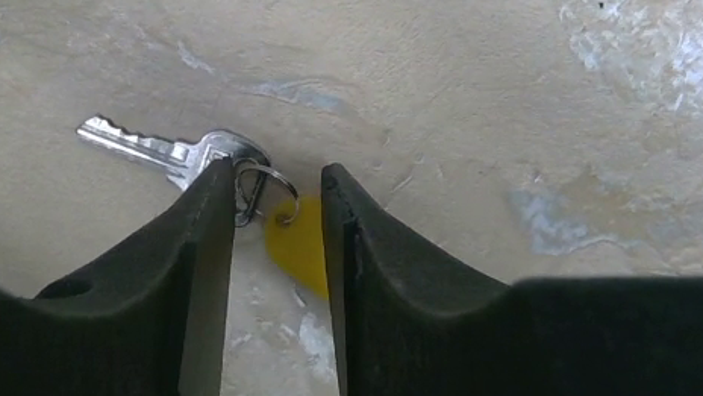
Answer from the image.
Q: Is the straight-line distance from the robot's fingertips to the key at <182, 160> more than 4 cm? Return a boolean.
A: False
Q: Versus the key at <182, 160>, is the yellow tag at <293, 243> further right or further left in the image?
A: Right
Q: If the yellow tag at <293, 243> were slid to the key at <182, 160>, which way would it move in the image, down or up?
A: Up
